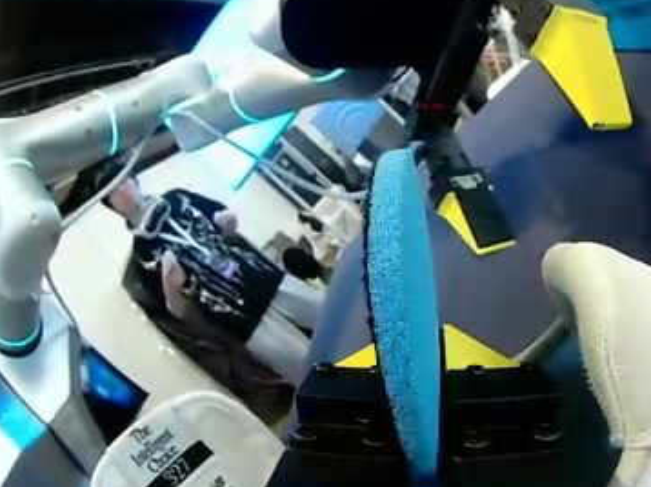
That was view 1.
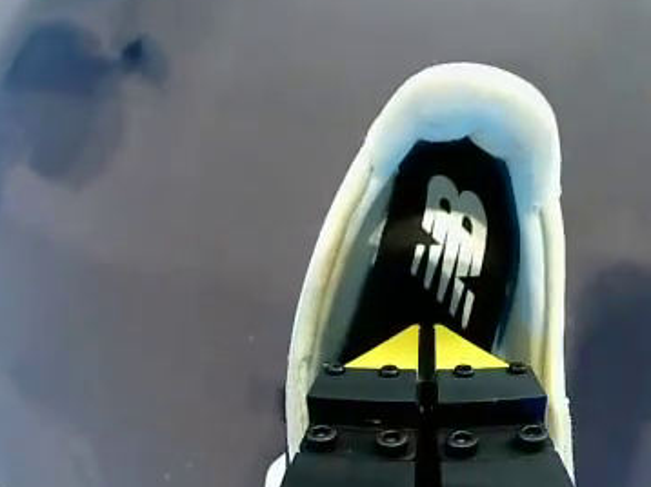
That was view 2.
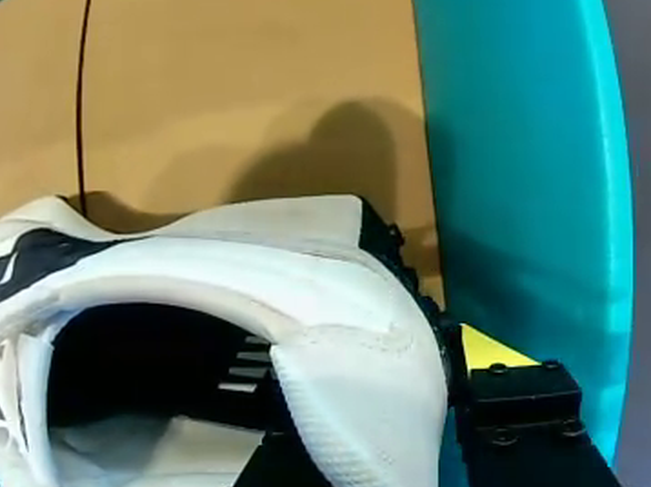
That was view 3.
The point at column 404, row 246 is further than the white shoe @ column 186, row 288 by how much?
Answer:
Roughly 11.7 cm.
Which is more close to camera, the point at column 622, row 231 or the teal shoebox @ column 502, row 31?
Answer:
The point at column 622, row 231, it seems.
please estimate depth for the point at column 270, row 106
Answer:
Its depth is about 19.3 cm.
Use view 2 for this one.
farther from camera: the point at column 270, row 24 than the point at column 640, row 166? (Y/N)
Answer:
Y
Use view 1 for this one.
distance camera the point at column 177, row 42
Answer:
Depth: 548.7 cm.
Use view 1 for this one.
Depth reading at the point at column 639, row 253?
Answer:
Its depth is about 17.0 cm.
